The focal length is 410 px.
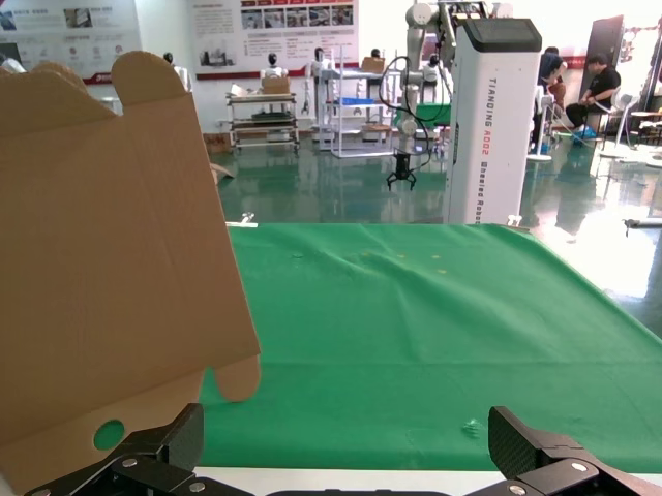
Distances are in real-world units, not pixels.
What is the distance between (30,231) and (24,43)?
5588 millimetres

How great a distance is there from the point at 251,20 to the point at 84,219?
189.71 inches

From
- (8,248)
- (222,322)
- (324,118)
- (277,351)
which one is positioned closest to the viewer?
(8,248)

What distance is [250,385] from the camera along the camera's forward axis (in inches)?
14.50

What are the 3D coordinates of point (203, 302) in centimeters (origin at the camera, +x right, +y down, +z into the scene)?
(-10.9, 4.4, 33.9)

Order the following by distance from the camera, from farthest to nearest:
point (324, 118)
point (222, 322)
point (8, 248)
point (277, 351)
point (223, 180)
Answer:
point (324, 118)
point (223, 180)
point (277, 351)
point (222, 322)
point (8, 248)

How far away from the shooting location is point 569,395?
370mm

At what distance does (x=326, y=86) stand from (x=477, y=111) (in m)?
2.966

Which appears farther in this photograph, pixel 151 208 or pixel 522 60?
pixel 522 60

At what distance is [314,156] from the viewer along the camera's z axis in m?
4.184

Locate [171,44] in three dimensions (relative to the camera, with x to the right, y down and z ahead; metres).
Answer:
(-1.776, -2.251, 4.406)

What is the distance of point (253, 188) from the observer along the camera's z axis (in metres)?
3.130

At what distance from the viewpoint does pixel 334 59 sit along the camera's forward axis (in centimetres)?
451.1

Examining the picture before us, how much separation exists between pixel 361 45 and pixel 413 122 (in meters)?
3.048

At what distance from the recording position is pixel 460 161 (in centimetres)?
163.6

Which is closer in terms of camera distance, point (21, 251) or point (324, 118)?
point (21, 251)

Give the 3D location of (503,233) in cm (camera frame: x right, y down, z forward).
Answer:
(30.8, -3.0, 73.1)

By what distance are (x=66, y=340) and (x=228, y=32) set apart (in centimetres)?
485.2

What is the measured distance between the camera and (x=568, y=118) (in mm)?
4258

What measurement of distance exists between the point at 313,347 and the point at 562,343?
0.274 metres

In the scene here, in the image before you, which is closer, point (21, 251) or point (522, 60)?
point (21, 251)

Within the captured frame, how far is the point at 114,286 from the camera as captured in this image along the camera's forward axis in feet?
1.019

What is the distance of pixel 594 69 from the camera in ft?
13.119
